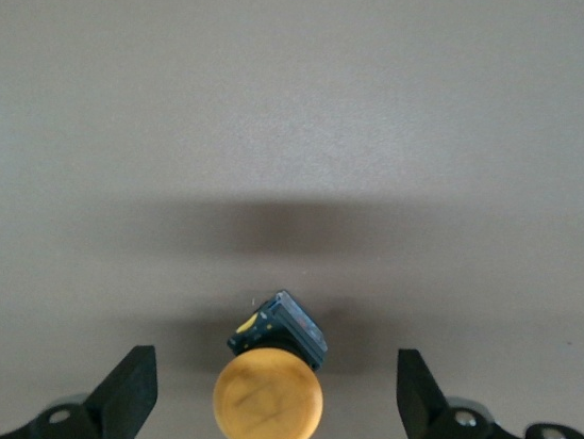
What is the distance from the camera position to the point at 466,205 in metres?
0.210

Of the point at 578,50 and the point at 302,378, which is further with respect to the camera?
the point at 578,50

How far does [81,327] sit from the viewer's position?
22.5cm

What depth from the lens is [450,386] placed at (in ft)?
0.722

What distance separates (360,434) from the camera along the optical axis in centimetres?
22.5

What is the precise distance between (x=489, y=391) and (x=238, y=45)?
0.741 ft

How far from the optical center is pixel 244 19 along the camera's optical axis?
20.6 cm

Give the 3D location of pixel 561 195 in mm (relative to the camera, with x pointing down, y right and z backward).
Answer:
(-12, 141, -208)

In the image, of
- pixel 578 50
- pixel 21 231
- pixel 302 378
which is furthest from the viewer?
pixel 21 231

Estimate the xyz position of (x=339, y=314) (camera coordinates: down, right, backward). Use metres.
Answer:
(0.050, 0.026, -0.219)

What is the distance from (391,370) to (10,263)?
0.211 meters

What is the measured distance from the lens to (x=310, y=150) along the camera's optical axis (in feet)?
0.692

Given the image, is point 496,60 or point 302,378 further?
point 496,60

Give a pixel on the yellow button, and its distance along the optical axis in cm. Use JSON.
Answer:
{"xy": [270, 383], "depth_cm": 14.2}

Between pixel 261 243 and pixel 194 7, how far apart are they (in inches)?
4.90

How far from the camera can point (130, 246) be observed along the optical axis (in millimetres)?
220

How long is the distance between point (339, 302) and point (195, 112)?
0.124 m

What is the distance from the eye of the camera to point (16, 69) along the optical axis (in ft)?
0.699
